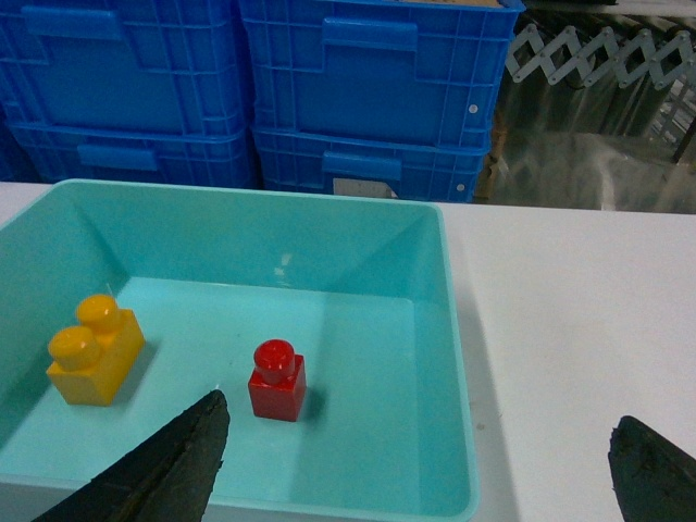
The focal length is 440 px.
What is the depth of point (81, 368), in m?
0.287
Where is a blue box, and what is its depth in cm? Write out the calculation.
Position in the image: (368, 70)
Edge pixels: (255, 75), (501, 75)
Span in the image = 501 − 255 = 246 px
Real span ≈ 29.3 cm
Distance = focal length × real span ÷ span in the image = 440 × 29.3 ÷ 246 = 52.4 cm
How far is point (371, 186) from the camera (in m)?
0.596
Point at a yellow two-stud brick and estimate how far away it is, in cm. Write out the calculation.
Position in the image: (95, 353)
Edge pixels: (65, 399), (117, 306)
Span in the image = √((117 − 65)² + (399 − 306)²) = 107 px
Real span ≈ 7.2 cm
Distance = focal length × real span ÷ span in the image = 440 × 7.2 ÷ 107 = 29.6 cm
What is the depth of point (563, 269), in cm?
46.1
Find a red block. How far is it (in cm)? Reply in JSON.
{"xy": [278, 381], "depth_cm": 28.0}
